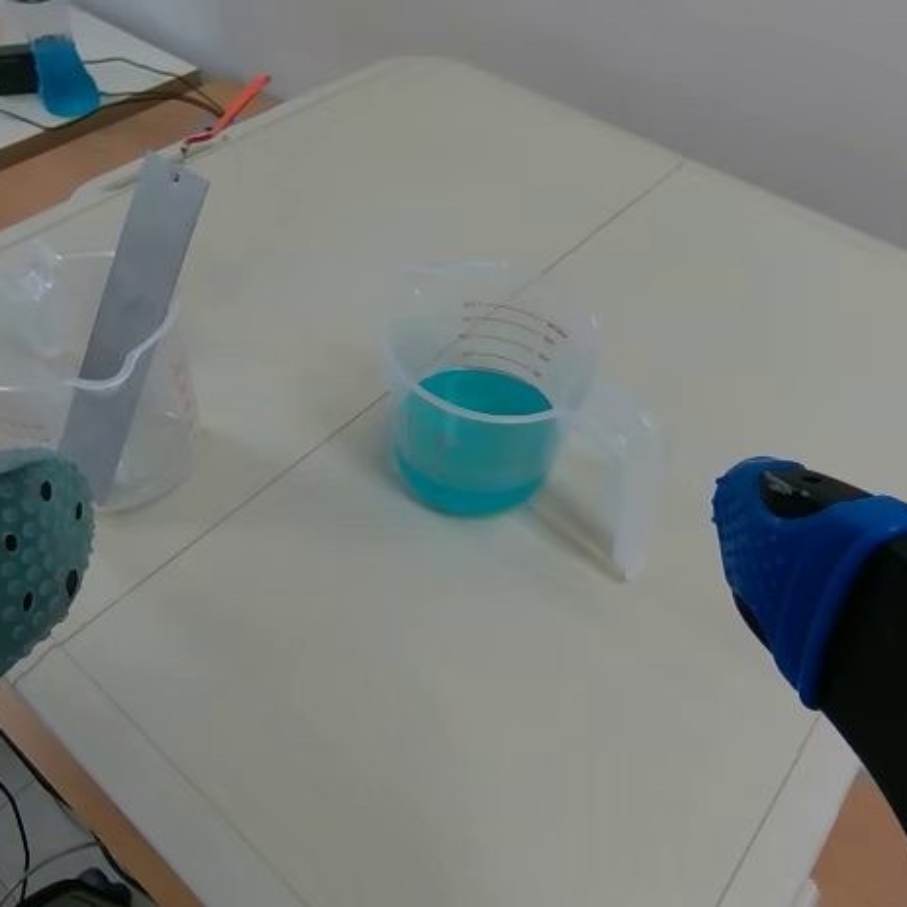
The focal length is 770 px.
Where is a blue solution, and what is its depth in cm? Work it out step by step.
Position in the image: (67, 93)
Edges: (37, 88), (83, 65)
Size in the image = sqrt((83 - 37)^2 + (88 - 65)^2) = 51 px
Real size: about 6.2 cm
Distance from the camera = focal length * real size / size in the image = 770 * 6.2 / 51 = 93.6 cm
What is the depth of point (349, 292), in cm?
45.7
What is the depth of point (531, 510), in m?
0.37
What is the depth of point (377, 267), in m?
0.47
